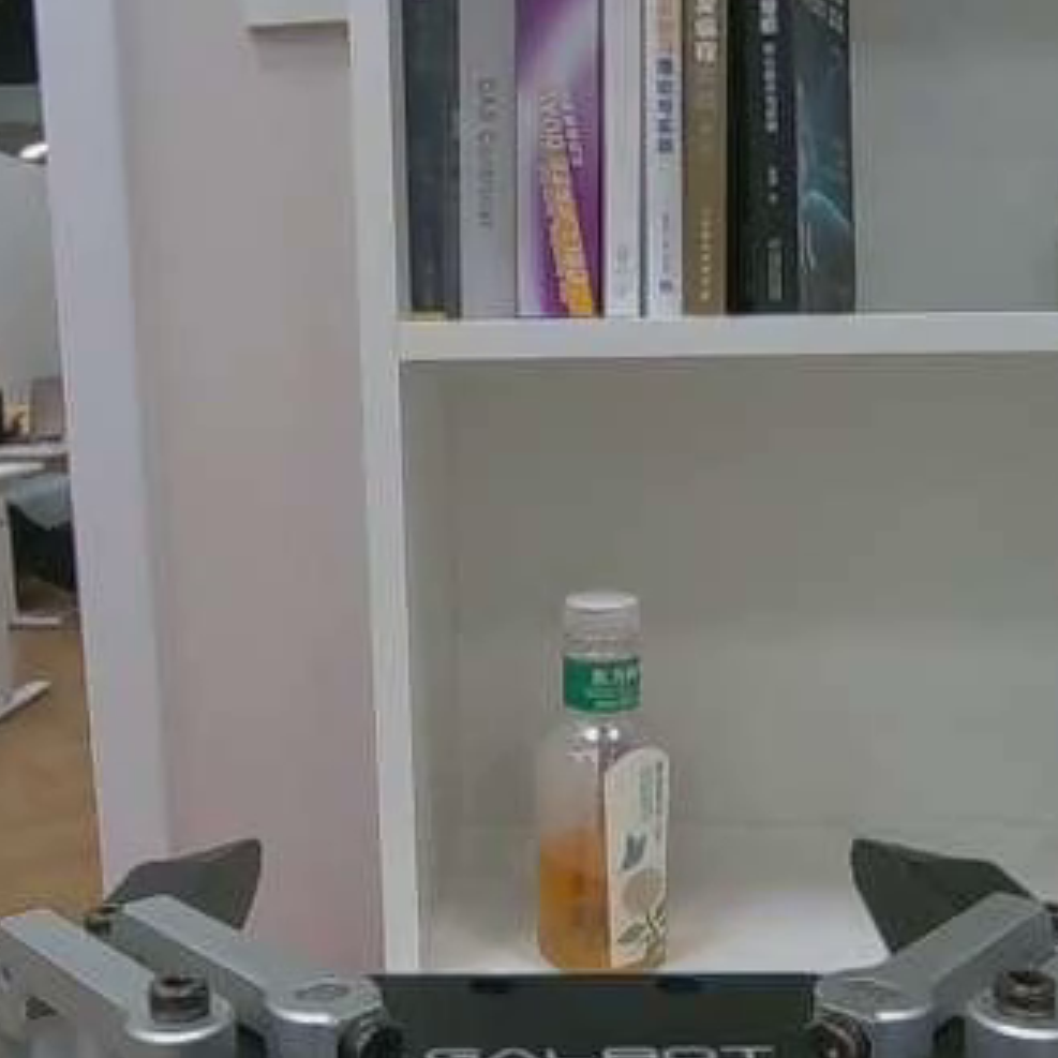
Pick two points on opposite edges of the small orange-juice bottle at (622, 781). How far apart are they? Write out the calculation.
True size ≈ 6.9 cm
Edges: (538, 781), (670, 781)
Size in the image = 670 − 538 = 132 px
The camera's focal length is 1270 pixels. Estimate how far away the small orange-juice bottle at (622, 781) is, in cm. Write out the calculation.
Depth = focal length × true size / size in the image = 1270 × 6.9 / 132 = 66.4 cm
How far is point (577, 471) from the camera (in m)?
0.845
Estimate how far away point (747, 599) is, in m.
0.855
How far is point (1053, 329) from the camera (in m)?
0.464
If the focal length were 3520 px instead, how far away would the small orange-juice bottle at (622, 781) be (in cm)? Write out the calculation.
Depth = focal length × true size / size in the image = 3520 × 6.9 / 132 = 184.0 cm
